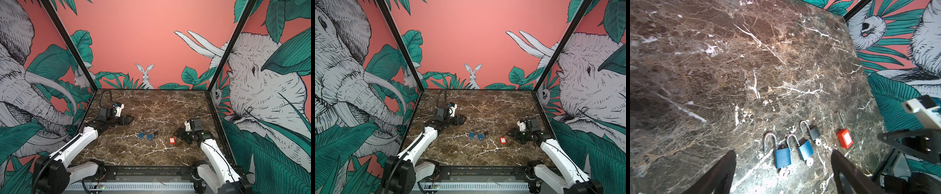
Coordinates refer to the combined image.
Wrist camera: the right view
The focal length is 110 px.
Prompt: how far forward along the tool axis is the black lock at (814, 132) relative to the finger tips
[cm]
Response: 16.4cm

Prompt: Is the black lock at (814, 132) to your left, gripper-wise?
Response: Nope

